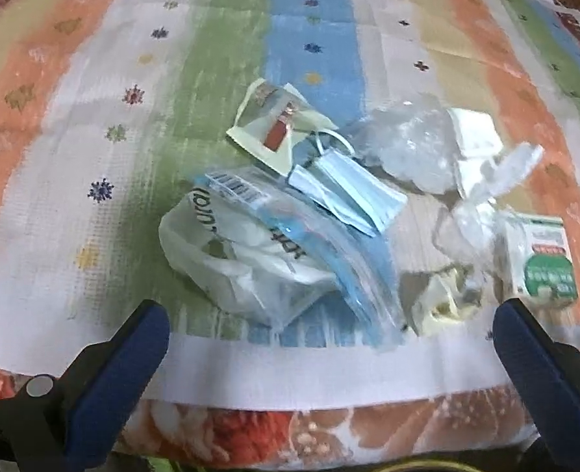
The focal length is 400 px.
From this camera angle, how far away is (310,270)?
23.7cm

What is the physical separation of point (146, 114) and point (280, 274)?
22.5cm

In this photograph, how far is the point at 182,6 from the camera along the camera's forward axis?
449 millimetres

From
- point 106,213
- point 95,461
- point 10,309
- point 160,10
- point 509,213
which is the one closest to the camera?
point 95,461

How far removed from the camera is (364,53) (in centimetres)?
45.9

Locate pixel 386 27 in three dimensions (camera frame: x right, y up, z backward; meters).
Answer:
(0.134, 0.295, -0.500)

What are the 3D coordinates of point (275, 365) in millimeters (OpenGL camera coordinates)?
(-11, -92, -274)

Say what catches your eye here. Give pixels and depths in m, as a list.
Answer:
- blue face mask (352,188): 0.317 m
- torn yellowish wrapper (440,295): 0.279 m
- striped cloth (79,129): 0.334 m
- printed plastic bag (248,246): 0.249 m
- green-and-white box (540,259): 0.318 m

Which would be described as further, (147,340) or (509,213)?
(509,213)

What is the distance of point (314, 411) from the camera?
264 mm

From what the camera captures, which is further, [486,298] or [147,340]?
[486,298]

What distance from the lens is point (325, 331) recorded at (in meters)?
0.292

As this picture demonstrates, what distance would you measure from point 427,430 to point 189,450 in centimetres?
18.0

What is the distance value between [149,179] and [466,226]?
0.293m

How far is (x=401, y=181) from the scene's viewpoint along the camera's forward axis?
376 millimetres

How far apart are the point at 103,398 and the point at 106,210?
0.835 ft

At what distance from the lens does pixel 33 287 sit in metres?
0.260

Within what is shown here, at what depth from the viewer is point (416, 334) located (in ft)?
0.969
